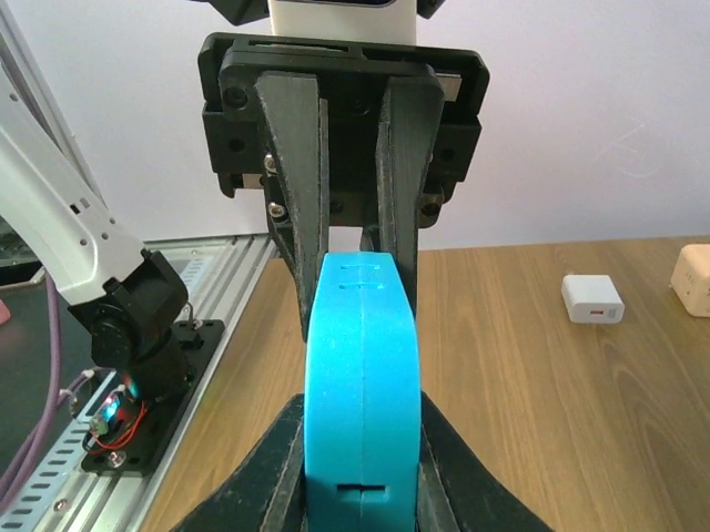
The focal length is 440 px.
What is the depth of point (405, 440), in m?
0.071
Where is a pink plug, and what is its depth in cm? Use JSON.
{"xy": [3, 307], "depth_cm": 62.5}
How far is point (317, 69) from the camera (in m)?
0.132
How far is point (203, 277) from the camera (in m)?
0.640
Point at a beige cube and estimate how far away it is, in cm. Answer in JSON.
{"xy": [691, 274], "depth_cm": 43.8}
